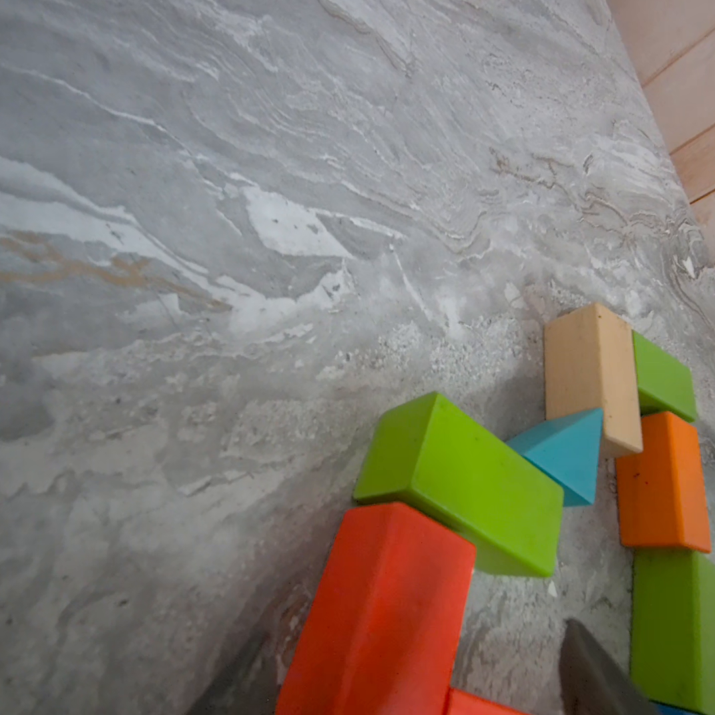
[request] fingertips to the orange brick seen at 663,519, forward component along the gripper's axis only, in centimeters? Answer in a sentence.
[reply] Depth-wise, along the approach, the orange brick seen at 663,519 lies in front of the fingers by 9.7 centimeters.
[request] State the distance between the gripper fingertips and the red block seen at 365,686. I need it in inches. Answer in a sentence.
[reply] The distance separating the red block seen at 365,686 from the fingertips is 0.6 inches.
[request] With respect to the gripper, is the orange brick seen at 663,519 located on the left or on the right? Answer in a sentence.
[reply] Relative to the gripper, the orange brick seen at 663,519 is on the right.
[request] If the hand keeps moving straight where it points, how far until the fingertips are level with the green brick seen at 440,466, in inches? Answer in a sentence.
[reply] Only counting the approach direction, the green brick seen at 440,466 is forward of the fingertip plane by 1.4 inches.
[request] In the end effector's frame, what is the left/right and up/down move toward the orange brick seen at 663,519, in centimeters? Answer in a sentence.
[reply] To line the gripper up with the orange brick seen at 663,519 in its own frame, it should move 11.3 centimeters right and 5.6 centimeters down.
